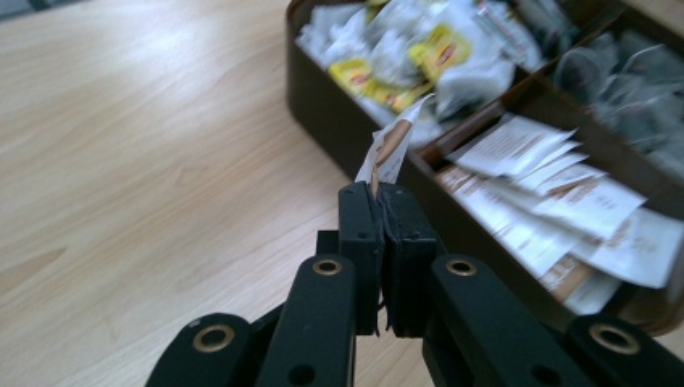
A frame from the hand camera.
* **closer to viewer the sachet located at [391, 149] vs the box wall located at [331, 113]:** the sachet
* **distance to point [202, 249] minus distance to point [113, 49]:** -0.061m
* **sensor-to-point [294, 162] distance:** 0.228m
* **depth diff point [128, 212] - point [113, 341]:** 0.031m
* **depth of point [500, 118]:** 0.244m
